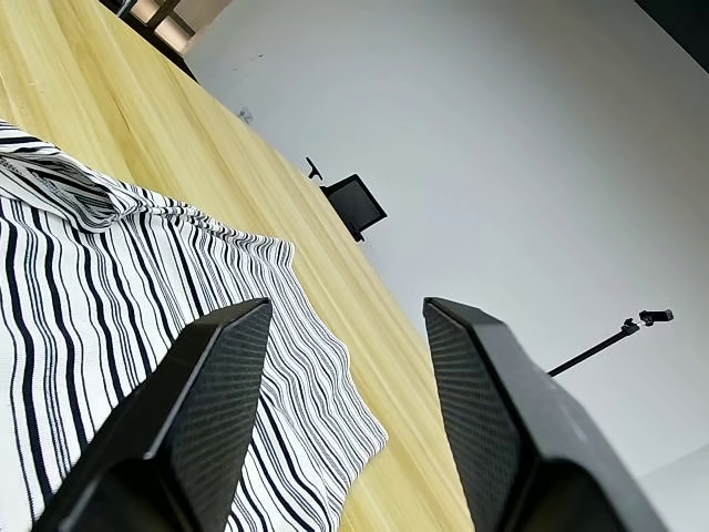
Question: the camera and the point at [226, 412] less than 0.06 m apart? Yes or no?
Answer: no

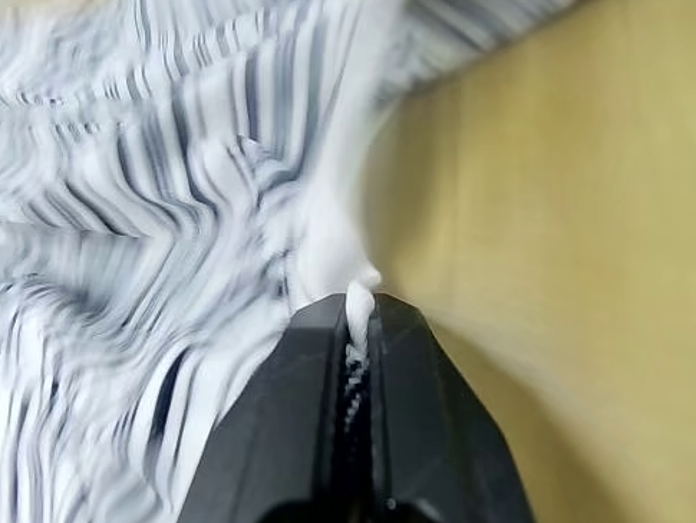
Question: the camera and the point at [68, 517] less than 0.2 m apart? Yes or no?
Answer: yes

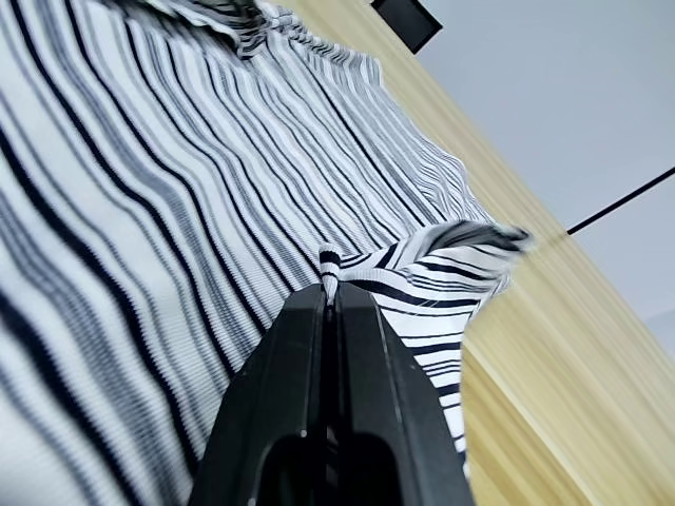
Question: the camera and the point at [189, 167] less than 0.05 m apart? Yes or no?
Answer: no

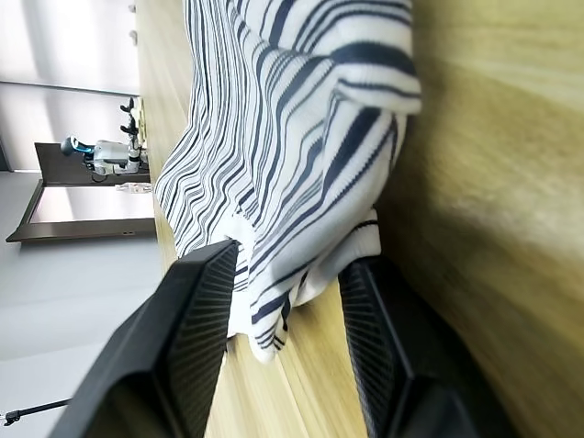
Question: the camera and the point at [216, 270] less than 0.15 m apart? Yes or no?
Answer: yes

